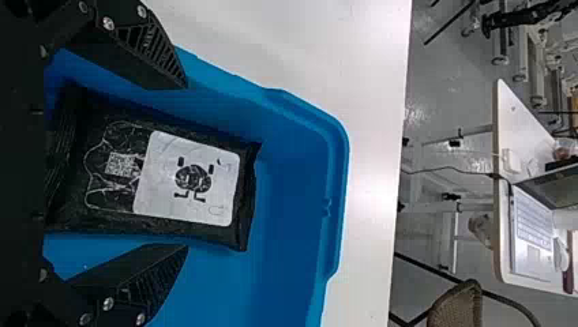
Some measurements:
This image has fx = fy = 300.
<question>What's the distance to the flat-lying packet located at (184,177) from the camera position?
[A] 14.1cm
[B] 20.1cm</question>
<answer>[B] 20.1cm</answer>
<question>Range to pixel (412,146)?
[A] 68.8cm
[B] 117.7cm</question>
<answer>[B] 117.7cm</answer>
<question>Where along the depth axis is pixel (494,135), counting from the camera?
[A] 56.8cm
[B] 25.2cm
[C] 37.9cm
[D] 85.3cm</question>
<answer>[D] 85.3cm</answer>
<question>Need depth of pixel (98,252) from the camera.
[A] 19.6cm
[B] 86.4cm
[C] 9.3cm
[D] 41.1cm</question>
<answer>[A] 19.6cm</answer>
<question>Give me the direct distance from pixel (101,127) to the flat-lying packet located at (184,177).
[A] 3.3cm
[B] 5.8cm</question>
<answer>[B] 5.8cm</answer>
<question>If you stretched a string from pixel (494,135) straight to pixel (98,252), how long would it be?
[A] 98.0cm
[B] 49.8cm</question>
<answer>[A] 98.0cm</answer>
